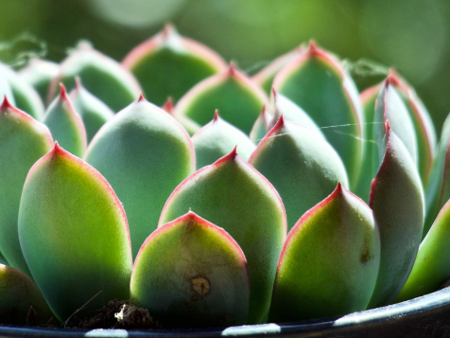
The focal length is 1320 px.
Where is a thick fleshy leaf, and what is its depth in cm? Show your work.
Pixel: (396, 217)
Endpoints: (390, 128), (390, 300)
Apparent span = 300 − 128 = 172 px
Actual span ≈ 2.6 cm
Distance = focal length × actual span ÷ apparent span = 1320 × 2.6 ÷ 172 = 20.0 cm
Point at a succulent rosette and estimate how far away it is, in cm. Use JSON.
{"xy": [166, 191], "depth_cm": 20.8}
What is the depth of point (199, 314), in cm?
19.3
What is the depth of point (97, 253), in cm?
20.0
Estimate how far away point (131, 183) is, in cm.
20.8
